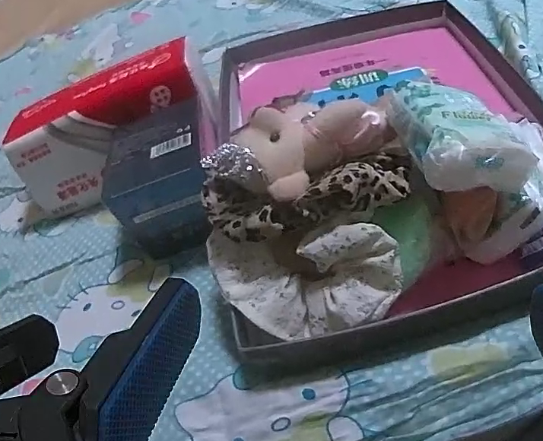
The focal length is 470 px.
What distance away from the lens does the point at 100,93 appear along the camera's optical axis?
1.103ft

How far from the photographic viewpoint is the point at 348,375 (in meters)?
0.231

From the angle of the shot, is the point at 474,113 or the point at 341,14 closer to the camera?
the point at 474,113

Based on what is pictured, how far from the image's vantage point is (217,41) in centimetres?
51.9

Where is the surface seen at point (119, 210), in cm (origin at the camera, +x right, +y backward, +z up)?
(-10.0, -29.7, 0.4)

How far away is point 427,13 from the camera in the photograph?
1.323 feet

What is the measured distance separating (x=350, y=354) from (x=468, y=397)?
0.064 m

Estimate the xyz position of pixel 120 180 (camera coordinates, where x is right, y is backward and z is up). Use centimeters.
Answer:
(-9.9, -29.5, 2.3)

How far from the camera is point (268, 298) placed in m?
0.238

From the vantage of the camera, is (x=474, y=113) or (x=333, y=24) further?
(x=333, y=24)

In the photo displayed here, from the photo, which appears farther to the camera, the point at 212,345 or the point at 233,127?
the point at 233,127

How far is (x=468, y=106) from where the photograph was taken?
0.208m

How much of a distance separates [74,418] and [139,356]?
0.81 inches

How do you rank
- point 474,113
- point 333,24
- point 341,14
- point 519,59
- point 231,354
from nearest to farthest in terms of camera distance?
1. point 474,113
2. point 231,354
3. point 519,59
4. point 333,24
5. point 341,14

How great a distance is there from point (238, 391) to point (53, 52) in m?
0.611

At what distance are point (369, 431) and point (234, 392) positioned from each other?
74 millimetres

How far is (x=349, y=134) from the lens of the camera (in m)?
0.233

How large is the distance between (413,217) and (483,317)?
65 millimetres

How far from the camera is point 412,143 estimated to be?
21.2 centimetres

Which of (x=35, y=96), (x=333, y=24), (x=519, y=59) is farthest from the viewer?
(x=35, y=96)

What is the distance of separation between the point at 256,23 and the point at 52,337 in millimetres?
466

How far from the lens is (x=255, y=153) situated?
0.740ft

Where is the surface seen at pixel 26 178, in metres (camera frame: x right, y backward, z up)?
(-0.208, -0.358, 0.028)
